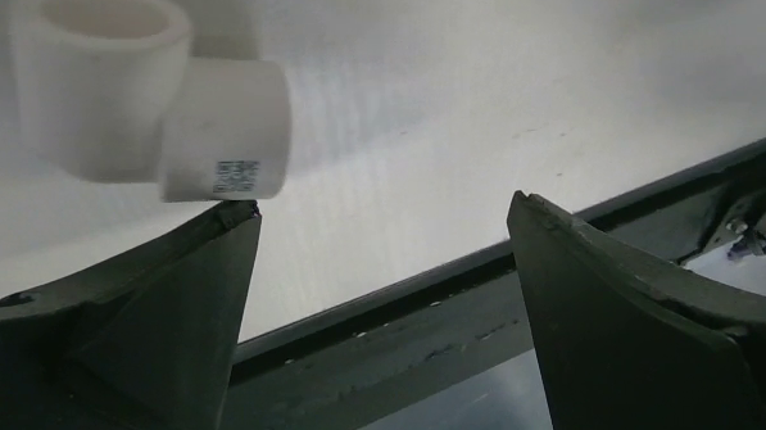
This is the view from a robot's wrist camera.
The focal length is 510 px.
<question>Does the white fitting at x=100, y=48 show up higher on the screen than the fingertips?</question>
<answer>yes</answer>
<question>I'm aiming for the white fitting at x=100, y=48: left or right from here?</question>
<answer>left</answer>
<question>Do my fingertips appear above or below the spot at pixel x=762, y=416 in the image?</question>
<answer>above</answer>
